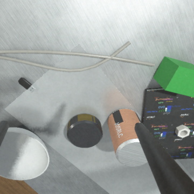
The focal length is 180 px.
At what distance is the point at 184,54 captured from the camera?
39.4 cm

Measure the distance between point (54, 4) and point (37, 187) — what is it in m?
0.532

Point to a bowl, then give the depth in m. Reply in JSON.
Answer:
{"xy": [21, 155], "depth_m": 0.482}

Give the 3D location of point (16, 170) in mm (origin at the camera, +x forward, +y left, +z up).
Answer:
(474, 222, -202)

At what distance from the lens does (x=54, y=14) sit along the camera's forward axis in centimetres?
32.5

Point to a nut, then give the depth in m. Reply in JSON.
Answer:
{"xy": [183, 133], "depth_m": 0.476}

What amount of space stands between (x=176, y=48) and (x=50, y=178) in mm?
483

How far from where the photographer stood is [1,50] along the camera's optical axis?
0.338m

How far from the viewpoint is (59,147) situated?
0.487m

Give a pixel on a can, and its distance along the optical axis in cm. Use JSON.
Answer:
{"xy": [126, 137], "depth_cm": 35.8}

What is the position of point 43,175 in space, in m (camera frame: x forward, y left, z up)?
(0.536, 0.162, -0.238)

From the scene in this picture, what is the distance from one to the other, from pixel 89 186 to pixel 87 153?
0.479 ft

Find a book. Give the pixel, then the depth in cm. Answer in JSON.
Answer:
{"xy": [178, 113], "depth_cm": 45.3}

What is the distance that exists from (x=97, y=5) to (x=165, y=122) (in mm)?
304

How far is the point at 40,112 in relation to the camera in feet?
1.393

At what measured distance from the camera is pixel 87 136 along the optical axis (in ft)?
1.411

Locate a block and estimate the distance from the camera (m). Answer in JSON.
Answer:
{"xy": [180, 77], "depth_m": 0.351}

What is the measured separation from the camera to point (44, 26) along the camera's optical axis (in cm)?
33.3

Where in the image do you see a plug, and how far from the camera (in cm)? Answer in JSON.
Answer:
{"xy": [26, 84], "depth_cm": 37.8}

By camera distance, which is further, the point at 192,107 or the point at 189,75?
the point at 192,107

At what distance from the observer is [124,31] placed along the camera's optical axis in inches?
14.04
